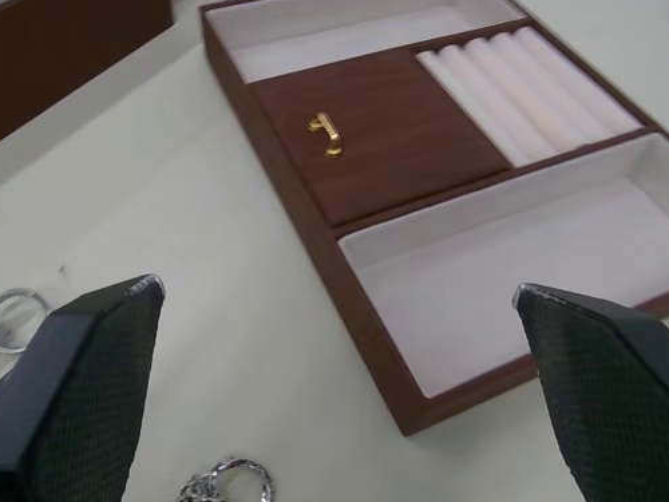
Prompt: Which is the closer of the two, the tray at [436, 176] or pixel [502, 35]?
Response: The tray at [436, 176], I think.

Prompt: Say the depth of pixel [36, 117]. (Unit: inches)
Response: Somewhere near 9.0 inches.

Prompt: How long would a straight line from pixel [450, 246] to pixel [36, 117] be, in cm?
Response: Estimated: 19.1 centimeters.

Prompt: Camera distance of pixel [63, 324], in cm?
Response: Roughly 7.0 centimeters.

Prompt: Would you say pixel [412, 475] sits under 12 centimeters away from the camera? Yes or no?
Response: no

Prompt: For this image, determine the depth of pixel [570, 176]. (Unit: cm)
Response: I'd say 21.5 centimeters.

